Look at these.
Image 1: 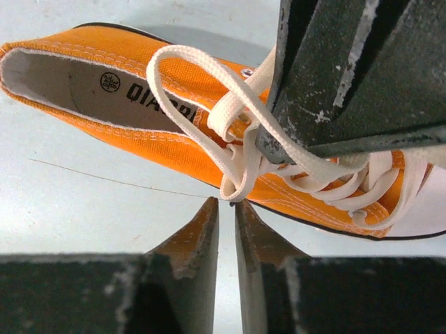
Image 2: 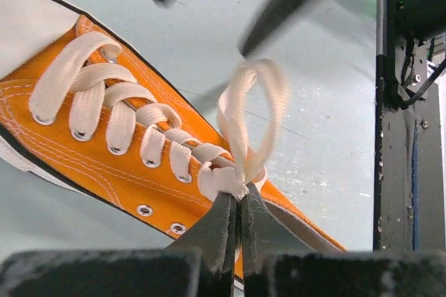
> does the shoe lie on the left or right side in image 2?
left
